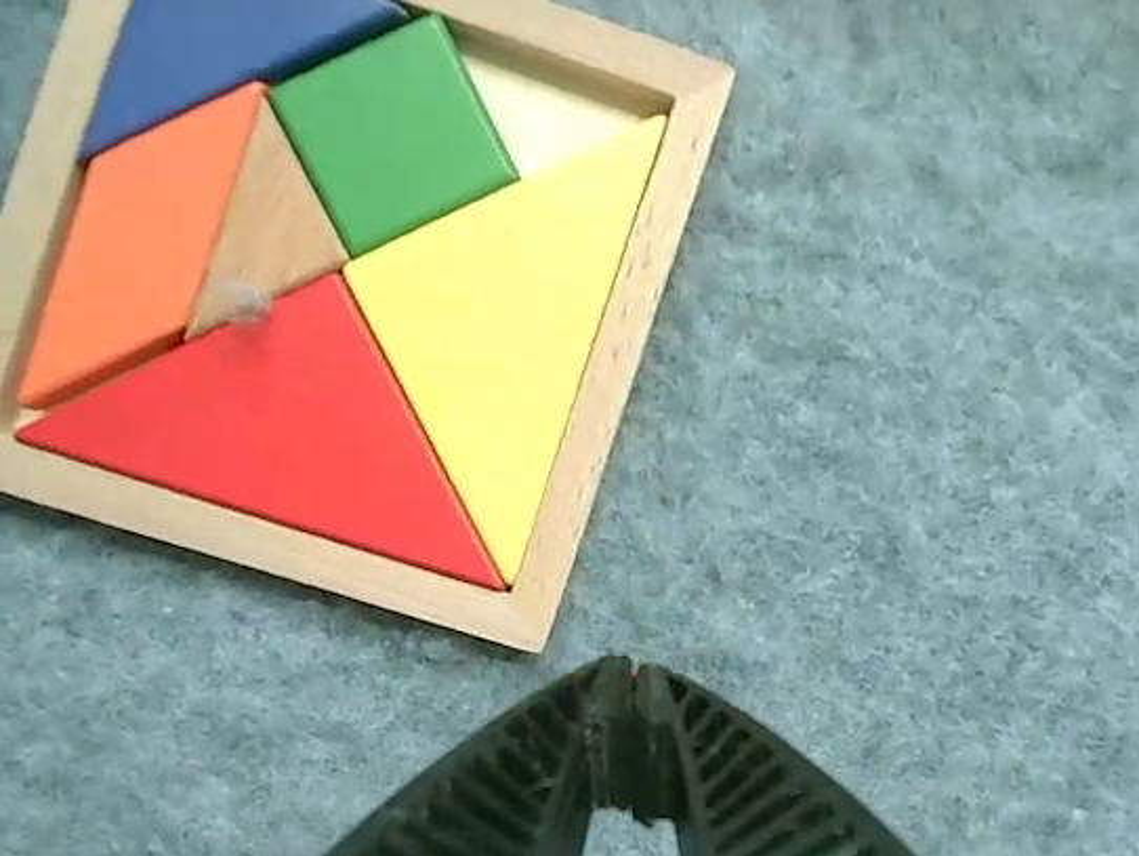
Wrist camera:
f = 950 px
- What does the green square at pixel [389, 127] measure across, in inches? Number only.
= 1.4
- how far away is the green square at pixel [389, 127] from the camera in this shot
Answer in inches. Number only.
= 7.0
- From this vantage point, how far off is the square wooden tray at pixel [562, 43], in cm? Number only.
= 18.3
